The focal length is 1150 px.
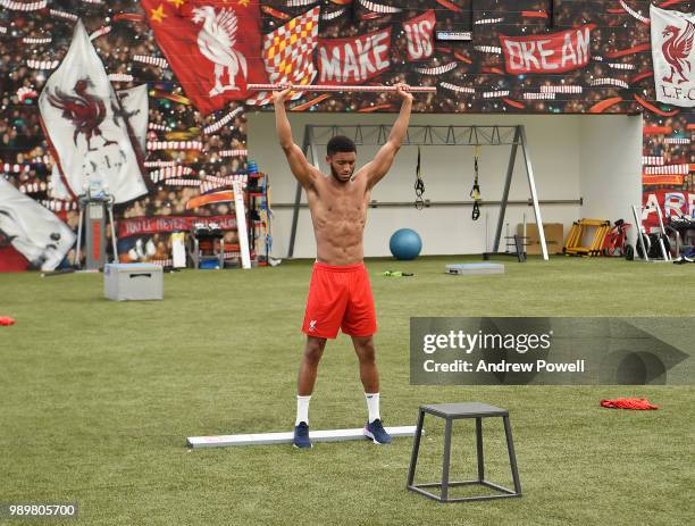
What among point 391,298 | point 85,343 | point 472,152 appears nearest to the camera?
point 85,343

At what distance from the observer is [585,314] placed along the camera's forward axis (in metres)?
12.7

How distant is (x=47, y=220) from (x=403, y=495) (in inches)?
700

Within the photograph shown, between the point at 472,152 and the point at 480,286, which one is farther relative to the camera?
the point at 472,152

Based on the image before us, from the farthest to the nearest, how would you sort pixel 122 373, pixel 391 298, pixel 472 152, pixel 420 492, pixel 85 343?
1. pixel 472 152
2. pixel 391 298
3. pixel 85 343
4. pixel 122 373
5. pixel 420 492

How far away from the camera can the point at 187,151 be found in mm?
22359

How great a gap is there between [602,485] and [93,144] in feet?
58.9

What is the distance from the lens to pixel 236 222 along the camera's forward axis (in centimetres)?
2255

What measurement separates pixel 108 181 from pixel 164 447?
16394mm

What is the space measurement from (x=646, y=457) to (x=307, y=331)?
1.89 metres

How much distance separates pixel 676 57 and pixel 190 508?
22063mm

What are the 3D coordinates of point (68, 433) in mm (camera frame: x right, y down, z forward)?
(-1592, 973, 6570)

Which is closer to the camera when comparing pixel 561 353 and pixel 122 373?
pixel 561 353

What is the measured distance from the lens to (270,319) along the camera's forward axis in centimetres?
1256

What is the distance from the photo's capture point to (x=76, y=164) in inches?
858

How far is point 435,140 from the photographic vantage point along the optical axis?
87.4 ft

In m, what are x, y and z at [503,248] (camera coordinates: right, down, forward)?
(3.67, -0.35, 27.05)

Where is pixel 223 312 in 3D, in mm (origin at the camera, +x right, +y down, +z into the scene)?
(-1444, 580, 13359)

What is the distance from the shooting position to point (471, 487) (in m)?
5.23

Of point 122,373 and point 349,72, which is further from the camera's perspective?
point 349,72

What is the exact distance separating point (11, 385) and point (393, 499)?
4.17m

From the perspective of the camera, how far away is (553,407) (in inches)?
287

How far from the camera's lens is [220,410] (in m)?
7.30
